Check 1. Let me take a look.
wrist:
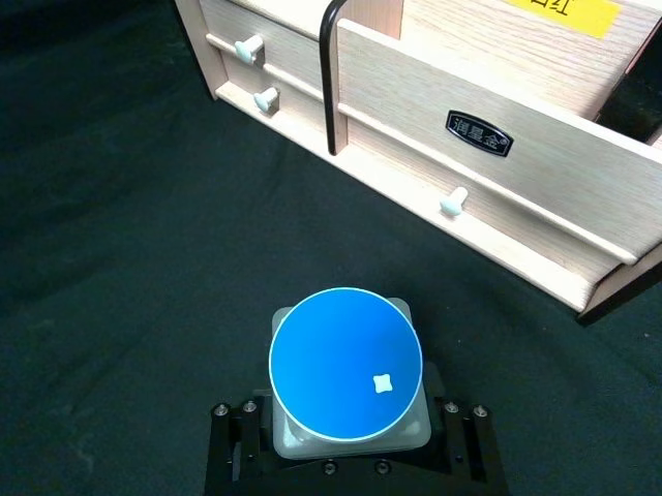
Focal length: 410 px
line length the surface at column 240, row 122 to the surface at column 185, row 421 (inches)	8
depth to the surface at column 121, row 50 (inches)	13
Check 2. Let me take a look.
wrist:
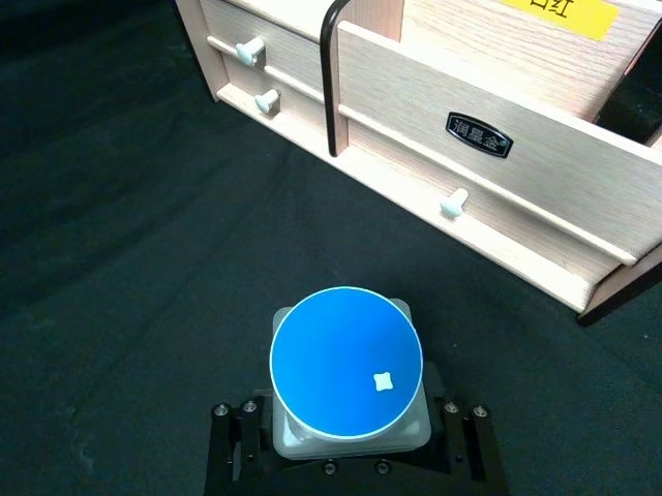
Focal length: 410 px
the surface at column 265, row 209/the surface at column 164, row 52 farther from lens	surface at column 164, row 52
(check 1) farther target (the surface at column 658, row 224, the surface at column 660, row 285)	surface at column 660, row 285
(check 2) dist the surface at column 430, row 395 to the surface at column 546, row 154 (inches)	4
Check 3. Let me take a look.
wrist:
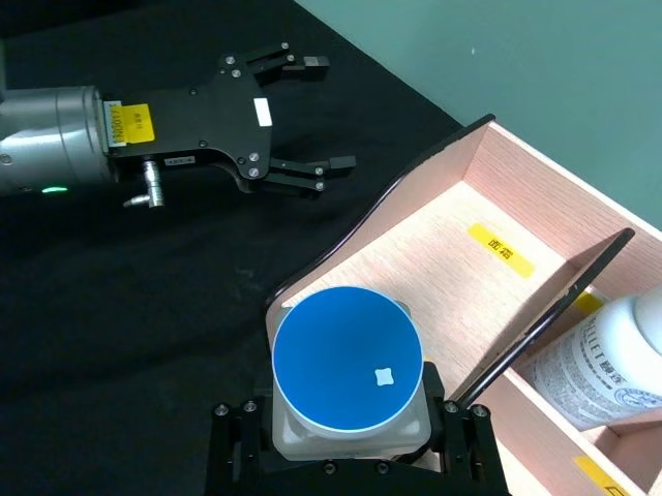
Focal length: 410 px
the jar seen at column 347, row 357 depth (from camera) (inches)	5
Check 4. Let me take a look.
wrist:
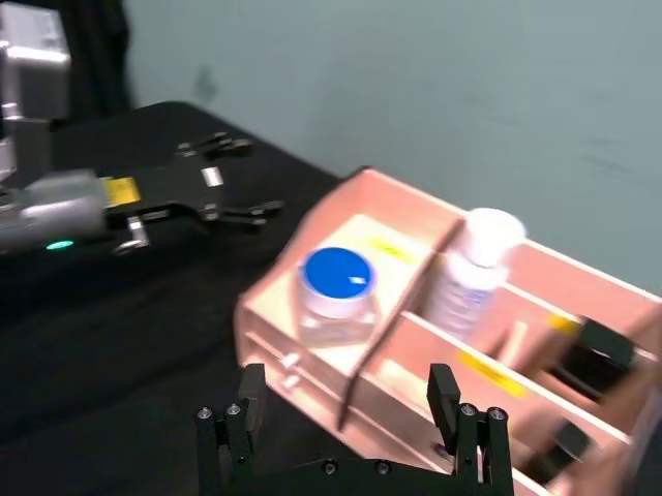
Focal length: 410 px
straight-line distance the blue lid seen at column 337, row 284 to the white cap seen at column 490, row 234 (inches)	4
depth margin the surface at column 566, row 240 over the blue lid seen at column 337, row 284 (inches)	8
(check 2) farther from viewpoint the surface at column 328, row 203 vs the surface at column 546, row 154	surface at column 328, row 203
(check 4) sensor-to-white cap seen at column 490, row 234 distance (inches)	10
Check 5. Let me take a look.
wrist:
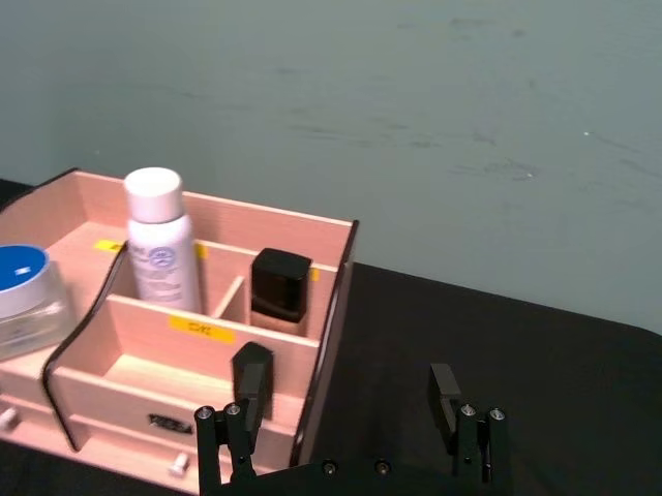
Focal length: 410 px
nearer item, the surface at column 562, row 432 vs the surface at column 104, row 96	surface at column 562, row 432
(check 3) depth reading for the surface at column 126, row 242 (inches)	14
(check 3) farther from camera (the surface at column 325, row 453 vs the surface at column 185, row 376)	surface at column 185, row 376
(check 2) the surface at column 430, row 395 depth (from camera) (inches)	6
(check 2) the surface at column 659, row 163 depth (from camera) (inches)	5
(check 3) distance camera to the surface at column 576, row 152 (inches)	16
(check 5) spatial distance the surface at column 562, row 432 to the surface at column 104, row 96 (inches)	25
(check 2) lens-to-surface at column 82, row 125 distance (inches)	12
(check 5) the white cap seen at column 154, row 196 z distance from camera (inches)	10
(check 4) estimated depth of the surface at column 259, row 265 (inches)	19
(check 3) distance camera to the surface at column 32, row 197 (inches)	15
